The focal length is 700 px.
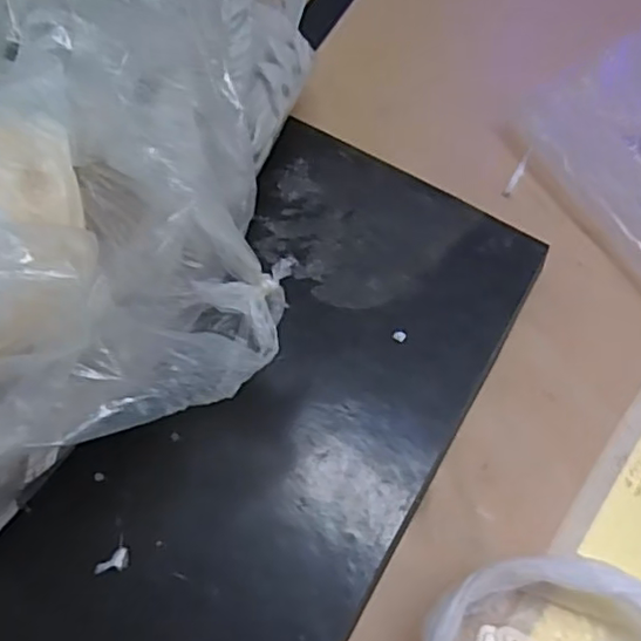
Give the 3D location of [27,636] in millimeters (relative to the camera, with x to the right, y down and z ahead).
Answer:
(-118, 128, 287)

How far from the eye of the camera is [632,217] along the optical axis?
1.249 ft

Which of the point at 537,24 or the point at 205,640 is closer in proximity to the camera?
the point at 205,640

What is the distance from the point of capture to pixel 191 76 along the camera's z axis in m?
0.271

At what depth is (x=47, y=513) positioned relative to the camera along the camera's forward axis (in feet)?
1.012

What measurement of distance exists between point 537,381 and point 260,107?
19.3 cm

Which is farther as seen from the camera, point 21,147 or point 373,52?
point 373,52

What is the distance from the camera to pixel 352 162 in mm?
388

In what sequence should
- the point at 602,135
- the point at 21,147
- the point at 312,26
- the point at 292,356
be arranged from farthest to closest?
1. the point at 312,26
2. the point at 602,135
3. the point at 292,356
4. the point at 21,147

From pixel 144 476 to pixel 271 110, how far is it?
0.601ft

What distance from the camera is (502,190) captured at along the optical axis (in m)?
0.404

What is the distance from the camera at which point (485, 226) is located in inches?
14.50

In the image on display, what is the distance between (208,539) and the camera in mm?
302

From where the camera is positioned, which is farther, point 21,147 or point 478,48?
point 478,48

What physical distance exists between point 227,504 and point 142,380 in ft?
0.294

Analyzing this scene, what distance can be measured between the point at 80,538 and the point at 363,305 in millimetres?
167

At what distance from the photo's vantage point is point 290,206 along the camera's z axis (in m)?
0.377

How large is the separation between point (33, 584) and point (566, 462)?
0.246m

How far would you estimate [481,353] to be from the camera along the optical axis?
0.339 meters

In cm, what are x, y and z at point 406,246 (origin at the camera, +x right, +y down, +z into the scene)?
(4.5, -3.8, 36.4)

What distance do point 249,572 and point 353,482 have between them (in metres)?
0.059

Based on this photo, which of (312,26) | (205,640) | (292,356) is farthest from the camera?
(312,26)

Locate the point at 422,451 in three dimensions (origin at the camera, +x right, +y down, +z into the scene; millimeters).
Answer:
(47, 60, 314)
